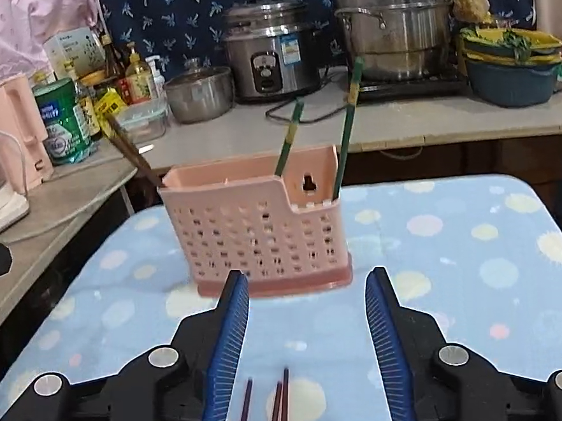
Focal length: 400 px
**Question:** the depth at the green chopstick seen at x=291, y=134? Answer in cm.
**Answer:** ~35.1 cm

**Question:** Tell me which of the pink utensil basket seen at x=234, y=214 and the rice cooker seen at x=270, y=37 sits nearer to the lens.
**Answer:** the pink utensil basket

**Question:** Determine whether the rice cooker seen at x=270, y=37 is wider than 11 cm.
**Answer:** yes

